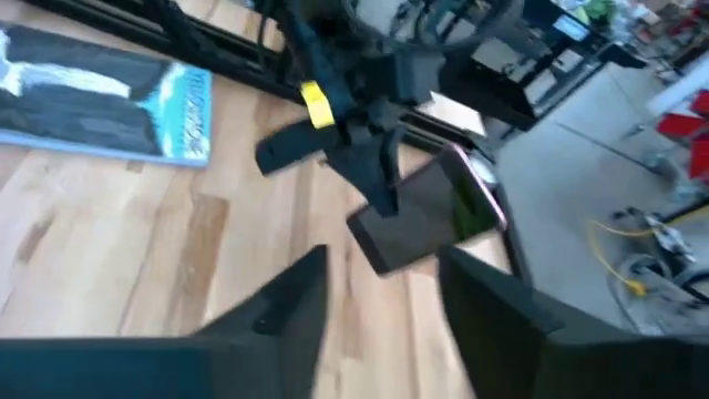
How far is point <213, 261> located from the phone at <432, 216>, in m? 0.205
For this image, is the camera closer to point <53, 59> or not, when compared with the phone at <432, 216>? no
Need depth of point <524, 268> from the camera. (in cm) 52.6
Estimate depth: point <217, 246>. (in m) 0.346
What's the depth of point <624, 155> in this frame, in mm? 3453
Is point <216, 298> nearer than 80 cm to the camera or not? yes
